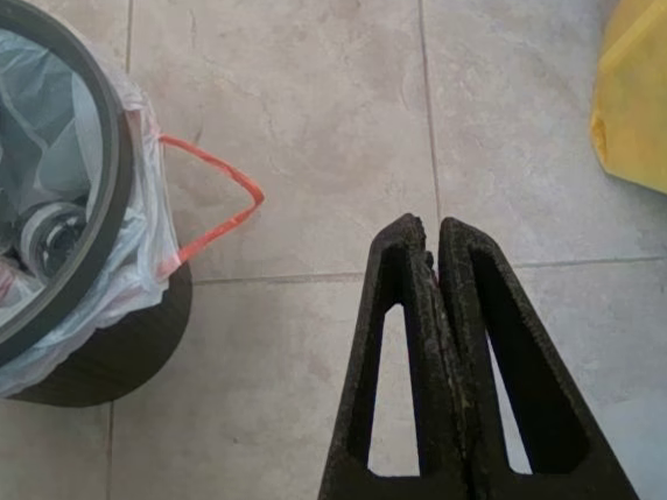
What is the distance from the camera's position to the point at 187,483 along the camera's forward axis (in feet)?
2.137

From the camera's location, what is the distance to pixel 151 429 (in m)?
0.667

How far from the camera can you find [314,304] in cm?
69.4

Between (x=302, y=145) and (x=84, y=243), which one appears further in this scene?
(x=302, y=145)

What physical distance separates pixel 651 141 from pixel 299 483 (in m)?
0.426

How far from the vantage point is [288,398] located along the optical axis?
66.9cm

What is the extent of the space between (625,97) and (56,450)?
0.591 m

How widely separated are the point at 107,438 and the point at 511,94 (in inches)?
19.69

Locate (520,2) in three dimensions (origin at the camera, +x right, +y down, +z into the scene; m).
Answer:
(0.195, -0.257, 0.781)

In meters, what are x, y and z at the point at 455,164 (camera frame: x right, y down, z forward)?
(0.118, -0.082, 0.729)

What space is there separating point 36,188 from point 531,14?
511 millimetres

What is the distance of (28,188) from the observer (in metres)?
0.569

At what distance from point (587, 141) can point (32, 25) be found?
506 millimetres

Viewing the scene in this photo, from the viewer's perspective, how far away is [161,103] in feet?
2.508

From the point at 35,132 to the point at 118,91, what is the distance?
104 mm

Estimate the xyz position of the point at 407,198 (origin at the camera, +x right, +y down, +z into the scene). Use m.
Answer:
(0.071, -0.049, 0.722)

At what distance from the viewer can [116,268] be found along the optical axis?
43.5 centimetres

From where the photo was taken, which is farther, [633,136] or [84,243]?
[633,136]

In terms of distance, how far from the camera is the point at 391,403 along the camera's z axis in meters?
0.660

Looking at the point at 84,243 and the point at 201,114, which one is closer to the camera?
the point at 84,243

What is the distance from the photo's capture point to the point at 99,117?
455 millimetres
